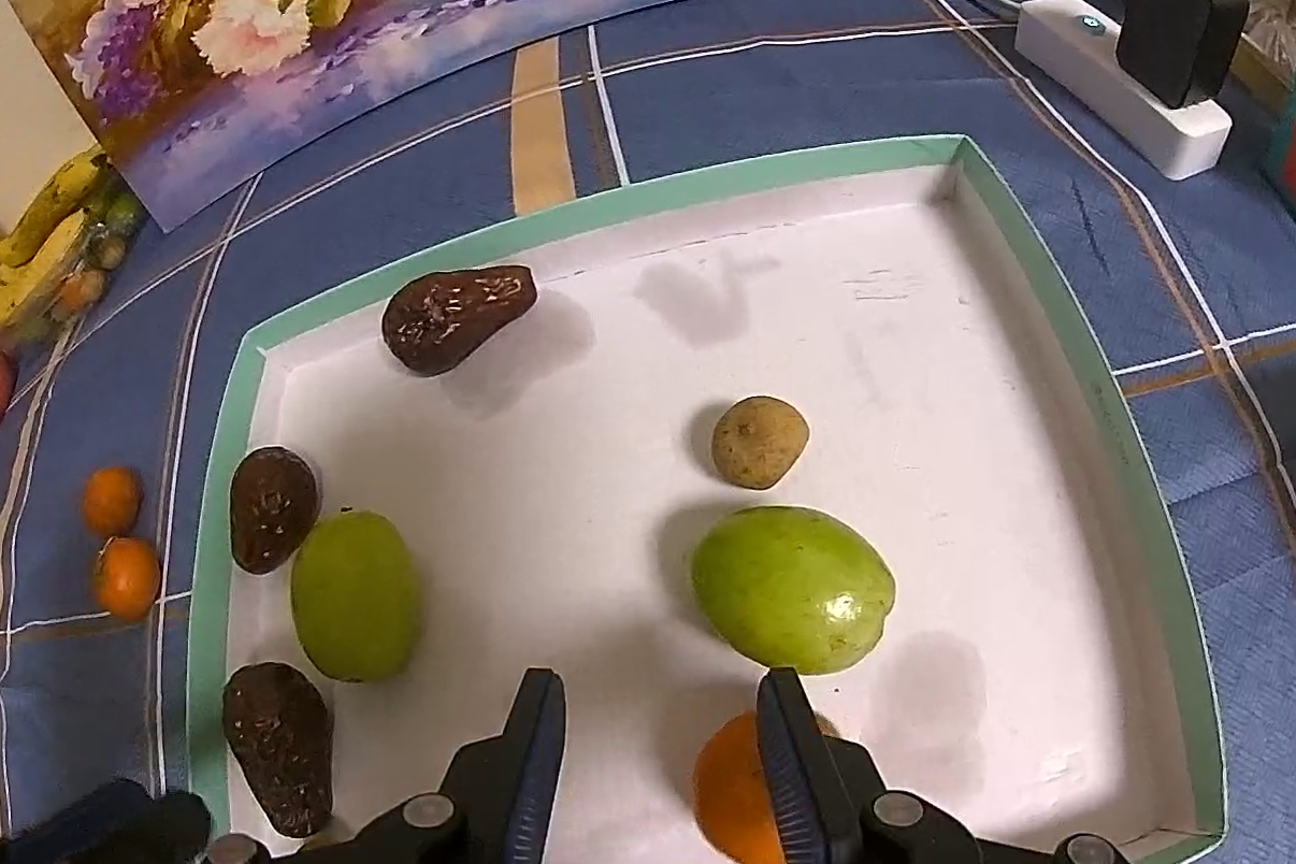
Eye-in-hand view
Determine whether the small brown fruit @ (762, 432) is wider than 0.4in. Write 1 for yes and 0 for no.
1

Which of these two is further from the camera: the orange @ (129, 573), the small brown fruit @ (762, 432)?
The farther one is the orange.

